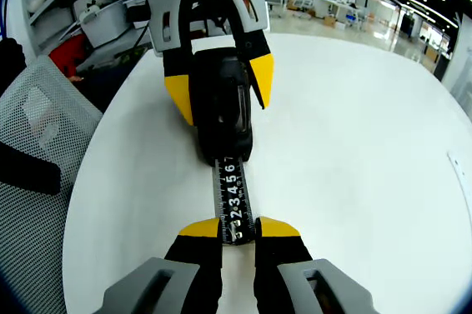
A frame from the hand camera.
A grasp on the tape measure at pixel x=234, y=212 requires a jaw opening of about 2.5 cm.
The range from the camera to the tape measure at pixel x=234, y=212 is 11.9 cm.
